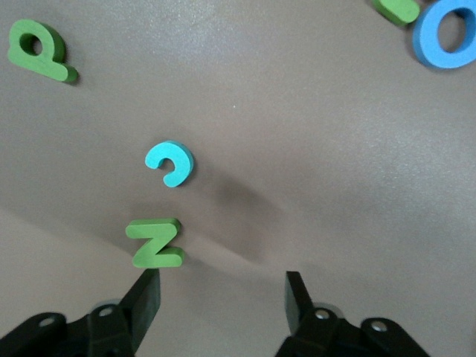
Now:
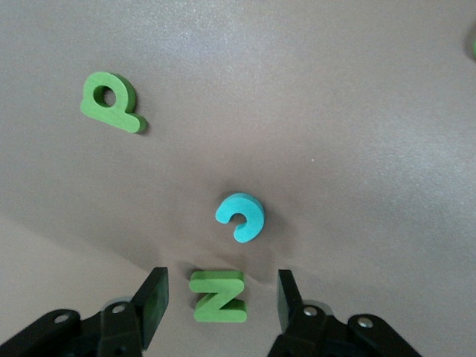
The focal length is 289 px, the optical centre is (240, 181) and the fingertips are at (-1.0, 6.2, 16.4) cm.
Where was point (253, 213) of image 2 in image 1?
[180, 159]
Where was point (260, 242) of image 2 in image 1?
[190, 188]
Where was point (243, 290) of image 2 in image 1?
[176, 234]
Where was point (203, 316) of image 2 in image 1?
[141, 262]
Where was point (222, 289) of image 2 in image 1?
[157, 234]
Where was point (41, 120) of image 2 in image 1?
out of view
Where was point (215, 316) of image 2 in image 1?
[152, 261]
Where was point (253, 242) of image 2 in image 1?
[185, 189]
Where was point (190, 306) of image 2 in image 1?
[129, 254]
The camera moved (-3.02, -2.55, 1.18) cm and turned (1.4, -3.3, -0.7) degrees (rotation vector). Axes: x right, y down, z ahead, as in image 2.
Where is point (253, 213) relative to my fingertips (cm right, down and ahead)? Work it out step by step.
Same point in image 1: (180, 159)
Lens distortion: small
Corrected for the turn = (180, 159) rotated by (-1.4, 3.3, 0.7) degrees = (197, 166)
Disparity in x = 197 - 253 = -56 px
Pixels from centre = 197 - 240 = -43 px
Depth = (focal length * move right - pixels from centre * move ahead) / disparity = (289 * (-3.02) - (-43) * 1.18) / (-56) = (-872.78 - (-50.74)) / (-56) = -822.04 / (-56) = 14.7 cm
Right of the camera = (x - centre x) * depth / focal length = (253 - 240) * 14.7 / 289 = 0.7 cm
Down from the camera = (y - centre y) * depth / focal length = (213 - 181) * 14.7 / 289 = 1.6 cm
Offset = (right, down, depth) - fingertips = (0.7, 1.6, 14.7) - (-1.0, 6.2, 16.4) = (1.7, -4.6, -1.7) cm
If I closed now, would that point be between the fingertips? no
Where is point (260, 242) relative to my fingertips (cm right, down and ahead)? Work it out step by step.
Same point in image 1: (190, 188)
Lens distortion: small
Corrected for the turn = (190, 188) rotated by (-1.4, 3.3, 0.7) degrees = (207, 194)
Disparity in x = 207 - 260 = -53 px
Pixels from centre = 207 - 240 = -33 px
Depth = (focal length * move right - pixels from centre * move ahead) / disparity = (289 * (-3.02) - (-33) * 1.18) / (-53) = (-872.78 - (-38.94)) / (-53) = -833.84 / (-53) = 15.7 cm
Right of the camera = (x - centre x) * depth / focal length = (260 - 240) * 15.7 / 289 = 1.1 cm
Down from the camera = (y - centre y) * depth / focal length = (242 - 181) * 15.7 / 289 = 3.3 cm
Offset = (right, down, depth) - fingertips = (1.1, 3.3, 15.7) - (-1.0, 6.2, 16.4) = (2.1, -2.9, -0.7) cm
If I closed now, would that point be between the fingertips? no
